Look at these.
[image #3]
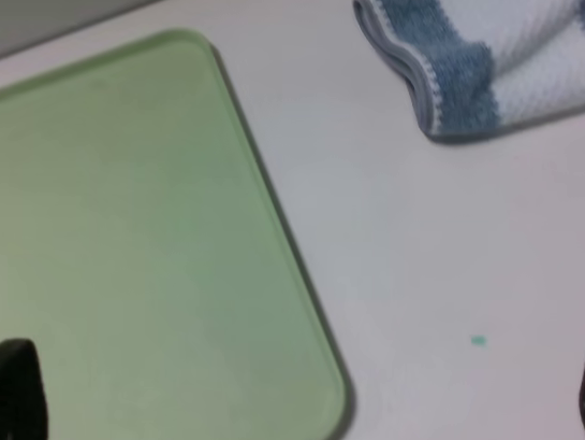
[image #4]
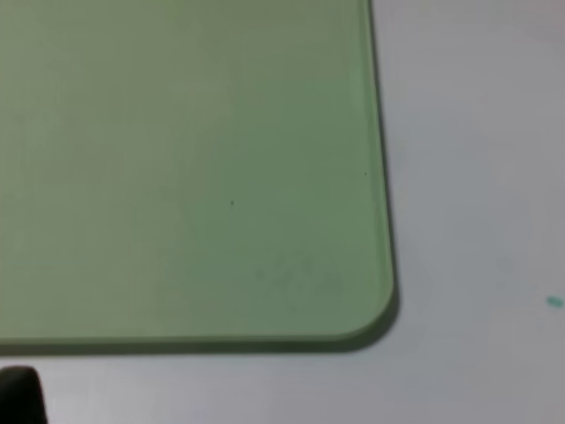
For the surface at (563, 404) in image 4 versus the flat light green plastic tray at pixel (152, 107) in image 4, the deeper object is the flat light green plastic tray at pixel (152, 107) in image 4.
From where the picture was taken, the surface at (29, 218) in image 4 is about 42.0 cm away.
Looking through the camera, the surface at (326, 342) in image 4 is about 38.0 cm away.
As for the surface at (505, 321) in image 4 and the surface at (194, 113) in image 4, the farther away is the surface at (194, 113) in image 4.
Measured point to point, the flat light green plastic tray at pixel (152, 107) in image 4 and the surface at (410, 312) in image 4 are 19.8 cm apart.
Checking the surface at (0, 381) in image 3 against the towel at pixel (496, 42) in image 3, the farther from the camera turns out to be the towel at pixel (496, 42) in image 3.
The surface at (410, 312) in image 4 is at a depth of 39.0 cm.
